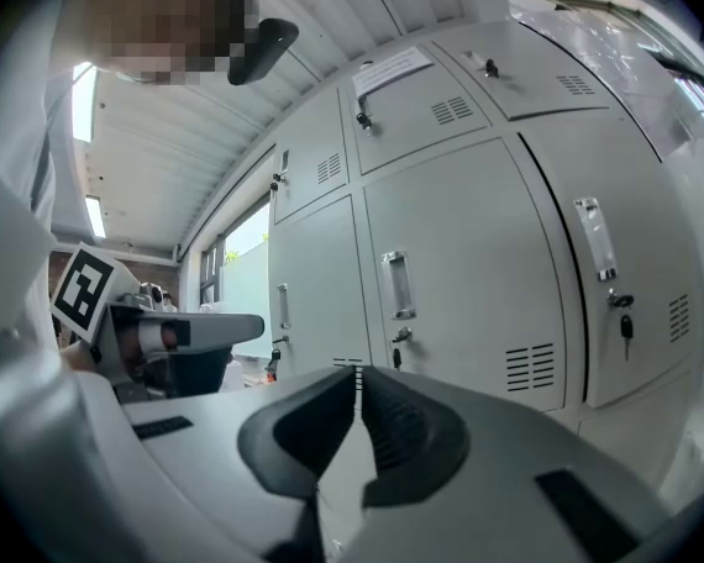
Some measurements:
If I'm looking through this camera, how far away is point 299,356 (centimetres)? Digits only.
40
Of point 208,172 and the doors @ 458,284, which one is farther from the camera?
point 208,172
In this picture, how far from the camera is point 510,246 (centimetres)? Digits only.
20
